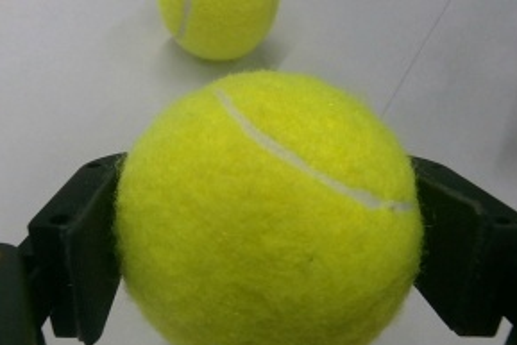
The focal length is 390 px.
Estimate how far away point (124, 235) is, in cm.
8.7
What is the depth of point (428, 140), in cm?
21.6
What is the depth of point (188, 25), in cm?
19.5
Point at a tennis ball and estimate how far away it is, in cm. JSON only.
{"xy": [267, 226], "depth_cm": 7.1}
